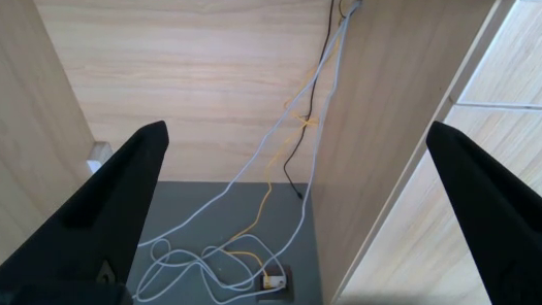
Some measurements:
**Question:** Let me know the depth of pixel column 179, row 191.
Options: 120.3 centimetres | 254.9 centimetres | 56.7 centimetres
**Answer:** 120.3 centimetres

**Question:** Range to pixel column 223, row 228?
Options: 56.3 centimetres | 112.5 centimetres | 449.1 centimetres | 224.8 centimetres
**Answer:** 112.5 centimetres

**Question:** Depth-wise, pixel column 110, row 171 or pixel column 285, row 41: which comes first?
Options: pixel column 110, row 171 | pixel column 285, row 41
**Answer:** pixel column 110, row 171

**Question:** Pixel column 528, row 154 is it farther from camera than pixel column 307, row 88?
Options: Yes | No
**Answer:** No

